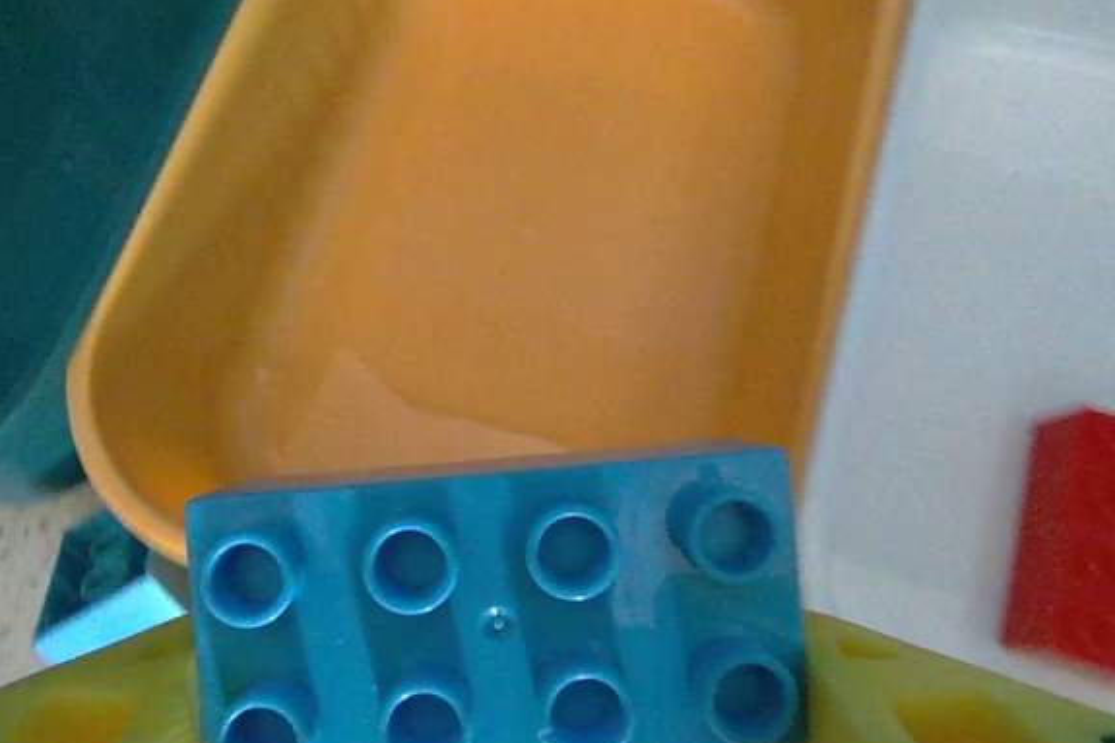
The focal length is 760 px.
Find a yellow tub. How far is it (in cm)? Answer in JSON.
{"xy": [167, 369], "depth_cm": 19.3}
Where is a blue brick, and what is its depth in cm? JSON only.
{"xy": [495, 621], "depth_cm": 7.1}
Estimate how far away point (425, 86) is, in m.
0.258
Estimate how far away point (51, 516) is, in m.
0.226
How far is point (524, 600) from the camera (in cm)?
7.1
